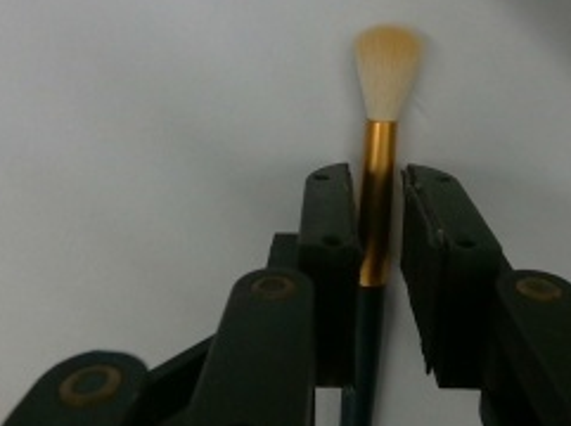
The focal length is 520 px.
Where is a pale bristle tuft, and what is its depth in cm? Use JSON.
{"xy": [387, 43], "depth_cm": 9.9}
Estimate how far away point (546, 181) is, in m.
0.108
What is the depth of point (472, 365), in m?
0.073
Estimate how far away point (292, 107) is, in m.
0.107
